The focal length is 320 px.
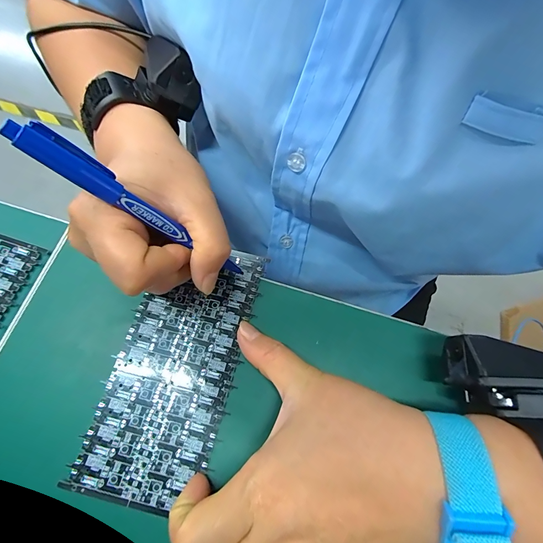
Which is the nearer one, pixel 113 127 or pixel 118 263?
pixel 118 263

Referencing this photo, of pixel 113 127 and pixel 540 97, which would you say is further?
pixel 113 127

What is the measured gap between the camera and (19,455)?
0.19 metres

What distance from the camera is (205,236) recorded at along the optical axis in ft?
0.58

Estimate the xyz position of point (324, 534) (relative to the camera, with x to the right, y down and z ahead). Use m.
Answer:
(0.024, 0.117, 0.144)

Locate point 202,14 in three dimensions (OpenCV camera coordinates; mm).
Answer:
(-35, -132, 165)

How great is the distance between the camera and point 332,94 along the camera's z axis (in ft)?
0.54

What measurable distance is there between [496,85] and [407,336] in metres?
0.15

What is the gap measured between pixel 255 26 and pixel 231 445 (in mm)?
231

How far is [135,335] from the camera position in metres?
0.21

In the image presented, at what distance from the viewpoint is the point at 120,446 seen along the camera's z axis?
0.628 feet

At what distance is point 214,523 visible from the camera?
0.15 metres

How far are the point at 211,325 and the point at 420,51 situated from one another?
0.19m

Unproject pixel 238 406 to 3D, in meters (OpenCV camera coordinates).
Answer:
(-0.021, 0.085, 0.204)

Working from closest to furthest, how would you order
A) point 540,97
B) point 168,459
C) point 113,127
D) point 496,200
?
point 540,97, point 496,200, point 168,459, point 113,127

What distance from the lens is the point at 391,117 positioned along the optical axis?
0.16 m

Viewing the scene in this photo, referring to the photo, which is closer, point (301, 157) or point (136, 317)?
point (301, 157)

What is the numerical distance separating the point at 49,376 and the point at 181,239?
130 mm

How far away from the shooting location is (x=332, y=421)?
16.2 centimetres

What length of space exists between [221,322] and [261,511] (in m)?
0.11

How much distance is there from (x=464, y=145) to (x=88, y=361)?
0.810ft

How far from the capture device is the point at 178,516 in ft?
0.53

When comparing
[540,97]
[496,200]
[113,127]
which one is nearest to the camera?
[540,97]
